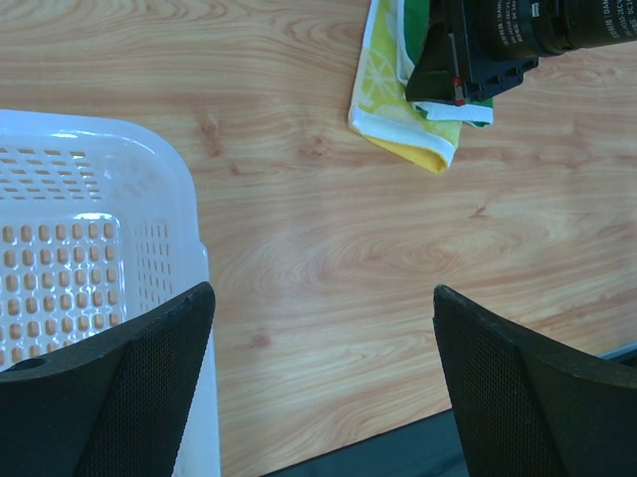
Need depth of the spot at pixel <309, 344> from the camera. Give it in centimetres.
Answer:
34.0 centimetres
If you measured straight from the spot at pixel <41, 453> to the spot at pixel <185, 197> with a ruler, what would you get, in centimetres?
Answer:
14.8 centimetres
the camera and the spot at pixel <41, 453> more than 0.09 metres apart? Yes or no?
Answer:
no
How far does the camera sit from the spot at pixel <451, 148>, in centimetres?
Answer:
36.2 centimetres
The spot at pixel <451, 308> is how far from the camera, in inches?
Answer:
5.0 inches
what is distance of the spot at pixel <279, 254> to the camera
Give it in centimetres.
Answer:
32.7 centimetres
